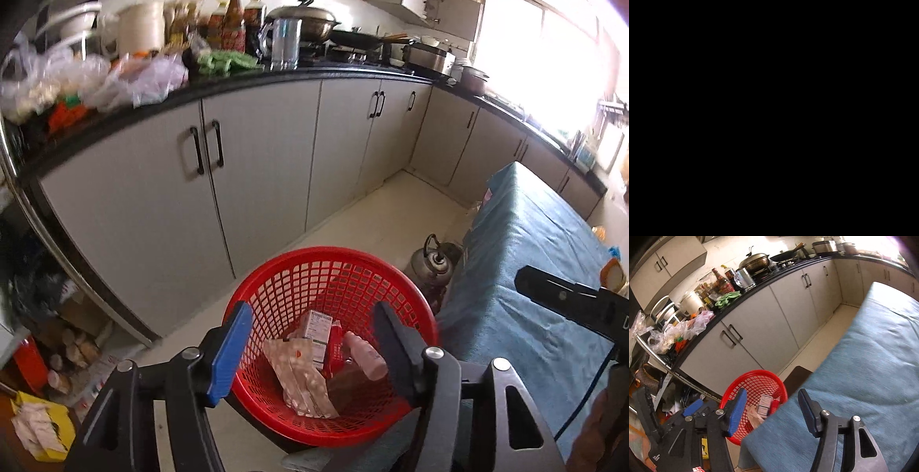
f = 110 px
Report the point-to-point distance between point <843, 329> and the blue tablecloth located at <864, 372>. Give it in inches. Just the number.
46.9
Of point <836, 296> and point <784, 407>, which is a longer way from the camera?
point <836, 296>
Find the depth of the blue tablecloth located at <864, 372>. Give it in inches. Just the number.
4.5
